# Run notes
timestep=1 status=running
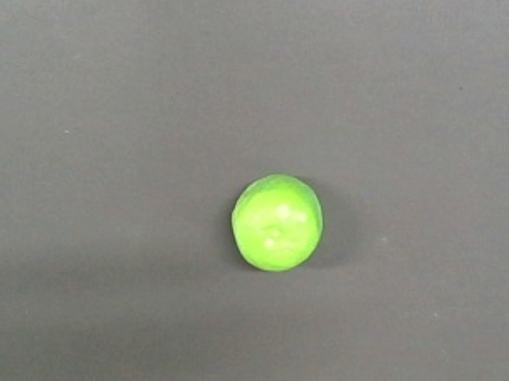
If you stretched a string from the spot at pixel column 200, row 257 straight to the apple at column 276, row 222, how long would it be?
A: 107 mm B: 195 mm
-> A: 107 mm
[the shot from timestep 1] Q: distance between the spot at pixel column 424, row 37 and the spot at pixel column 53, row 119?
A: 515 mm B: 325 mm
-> B: 325 mm
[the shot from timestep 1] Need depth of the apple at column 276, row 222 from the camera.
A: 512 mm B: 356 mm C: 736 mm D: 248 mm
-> A: 512 mm
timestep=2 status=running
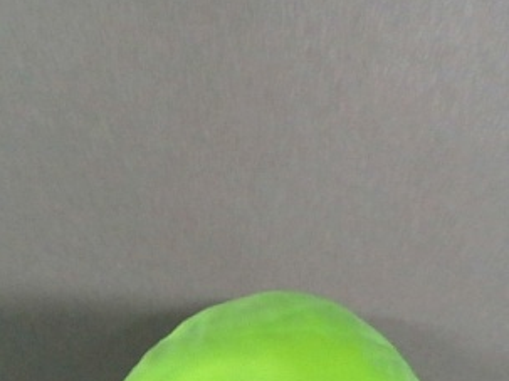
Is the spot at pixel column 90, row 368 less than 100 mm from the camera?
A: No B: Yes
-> A: No
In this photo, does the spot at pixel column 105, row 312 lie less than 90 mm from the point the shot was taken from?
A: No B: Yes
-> A: No
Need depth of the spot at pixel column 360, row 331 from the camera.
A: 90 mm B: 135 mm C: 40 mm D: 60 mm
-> B: 135 mm
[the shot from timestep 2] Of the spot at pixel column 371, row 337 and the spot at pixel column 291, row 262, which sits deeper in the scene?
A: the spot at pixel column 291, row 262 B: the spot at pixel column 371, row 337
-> A: the spot at pixel column 291, row 262
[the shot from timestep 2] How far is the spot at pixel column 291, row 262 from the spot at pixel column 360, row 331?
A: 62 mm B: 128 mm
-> A: 62 mm
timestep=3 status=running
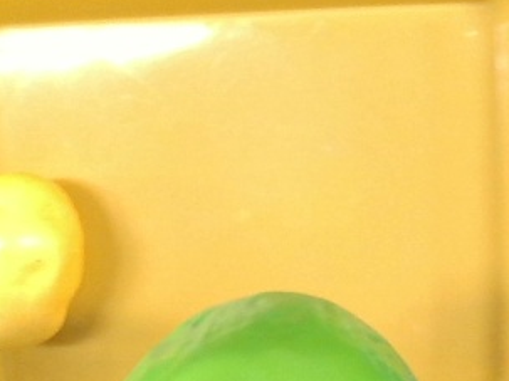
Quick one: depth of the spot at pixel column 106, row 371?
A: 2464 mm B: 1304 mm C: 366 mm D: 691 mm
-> C: 366 mm
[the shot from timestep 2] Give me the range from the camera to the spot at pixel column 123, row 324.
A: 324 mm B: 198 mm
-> B: 198 mm
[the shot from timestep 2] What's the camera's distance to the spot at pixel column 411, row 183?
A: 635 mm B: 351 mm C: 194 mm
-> C: 194 mm
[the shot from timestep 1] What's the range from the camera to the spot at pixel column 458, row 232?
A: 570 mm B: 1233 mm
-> A: 570 mm
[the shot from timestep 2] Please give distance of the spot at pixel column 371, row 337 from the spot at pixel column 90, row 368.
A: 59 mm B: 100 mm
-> B: 100 mm
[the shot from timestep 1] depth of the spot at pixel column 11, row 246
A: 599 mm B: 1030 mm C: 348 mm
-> A: 599 mm
